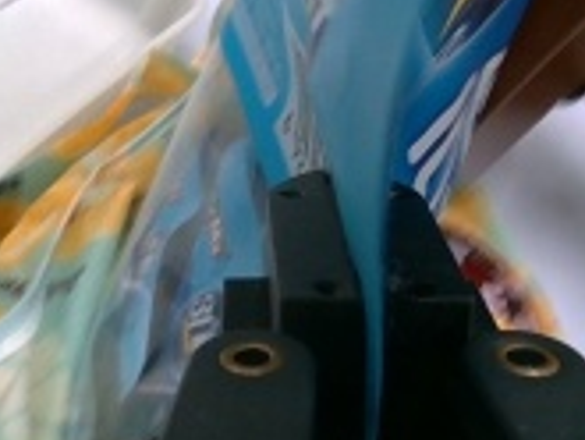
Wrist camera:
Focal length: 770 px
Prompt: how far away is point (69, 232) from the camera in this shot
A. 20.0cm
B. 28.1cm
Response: A

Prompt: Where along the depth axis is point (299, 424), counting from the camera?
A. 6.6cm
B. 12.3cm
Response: A

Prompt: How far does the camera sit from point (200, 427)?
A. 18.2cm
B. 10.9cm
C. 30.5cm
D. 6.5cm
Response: D

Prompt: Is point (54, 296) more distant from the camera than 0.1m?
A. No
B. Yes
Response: B

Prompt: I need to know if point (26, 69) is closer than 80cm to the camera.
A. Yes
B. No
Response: A

